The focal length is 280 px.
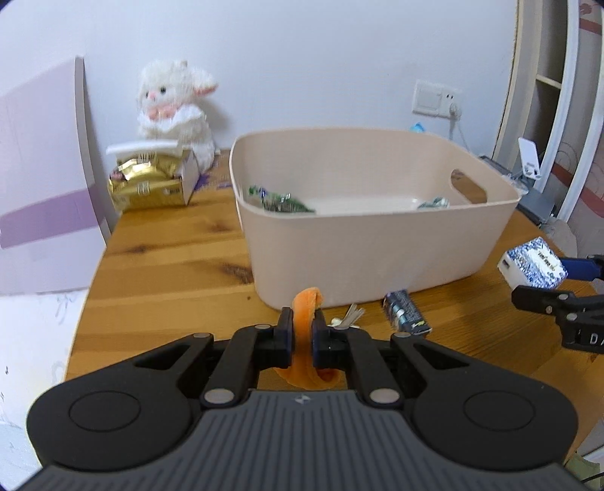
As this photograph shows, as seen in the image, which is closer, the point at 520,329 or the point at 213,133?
the point at 520,329

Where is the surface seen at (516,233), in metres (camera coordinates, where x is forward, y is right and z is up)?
(0.382, 0.364, 0.022)

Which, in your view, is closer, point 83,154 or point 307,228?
point 307,228

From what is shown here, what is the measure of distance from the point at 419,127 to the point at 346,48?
254 mm

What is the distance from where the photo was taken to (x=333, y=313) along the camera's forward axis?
260 mm

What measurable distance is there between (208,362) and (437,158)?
0.398 m

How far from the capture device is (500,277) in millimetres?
302

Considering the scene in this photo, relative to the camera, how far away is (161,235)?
349 millimetres

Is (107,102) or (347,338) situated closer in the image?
(347,338)

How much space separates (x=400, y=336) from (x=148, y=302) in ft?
0.854

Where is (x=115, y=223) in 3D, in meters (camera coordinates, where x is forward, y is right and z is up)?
(0.570, -0.453, 0.057)

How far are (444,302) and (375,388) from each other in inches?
9.86

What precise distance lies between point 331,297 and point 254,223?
99 mm

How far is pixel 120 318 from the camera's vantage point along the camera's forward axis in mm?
242

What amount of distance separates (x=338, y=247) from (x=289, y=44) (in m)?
0.508

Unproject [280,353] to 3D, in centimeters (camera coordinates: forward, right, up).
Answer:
(9.8, -0.8, -3.9)

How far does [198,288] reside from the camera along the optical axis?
0.281 m

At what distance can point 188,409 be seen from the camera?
52 millimetres

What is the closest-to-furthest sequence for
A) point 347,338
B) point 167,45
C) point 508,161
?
point 347,338
point 167,45
point 508,161

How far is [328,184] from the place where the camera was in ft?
1.260

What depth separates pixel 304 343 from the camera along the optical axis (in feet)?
0.391

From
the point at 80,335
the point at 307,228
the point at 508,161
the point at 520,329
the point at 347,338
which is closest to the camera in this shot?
the point at 347,338

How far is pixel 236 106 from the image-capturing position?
0.541 m
